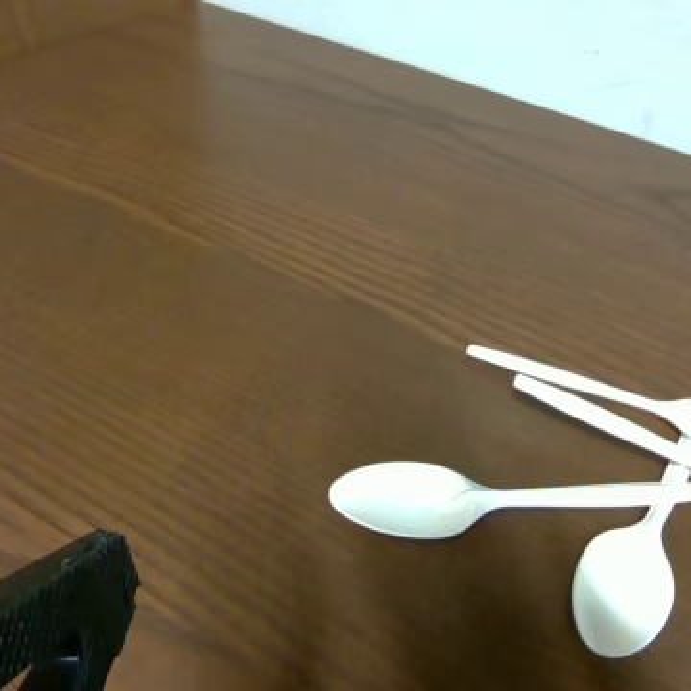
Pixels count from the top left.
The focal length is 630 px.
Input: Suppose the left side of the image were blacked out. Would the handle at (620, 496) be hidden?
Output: no
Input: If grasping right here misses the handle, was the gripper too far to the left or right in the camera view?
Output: left
